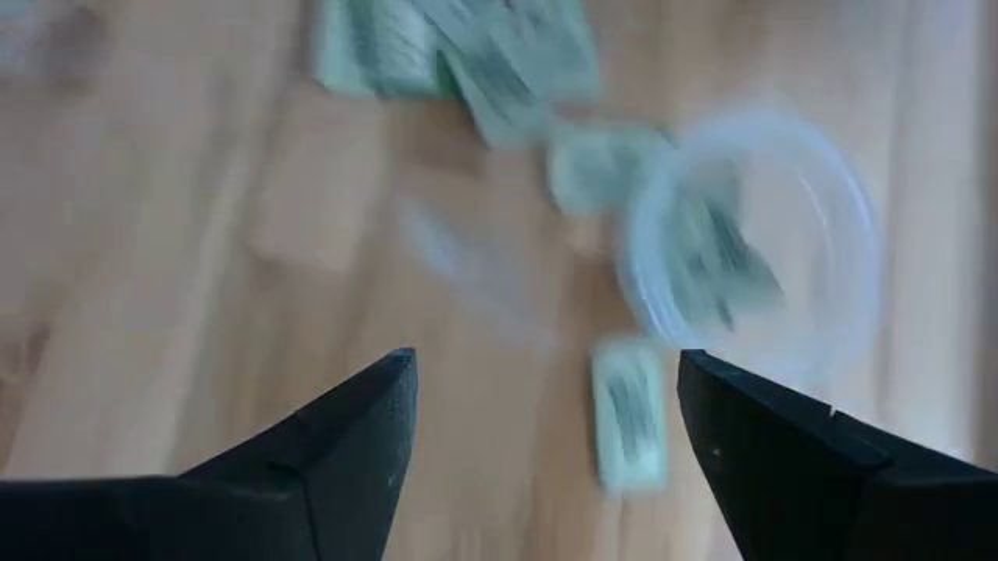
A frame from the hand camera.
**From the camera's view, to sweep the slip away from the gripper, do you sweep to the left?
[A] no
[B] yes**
A

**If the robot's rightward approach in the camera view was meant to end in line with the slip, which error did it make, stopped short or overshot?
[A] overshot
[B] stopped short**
B

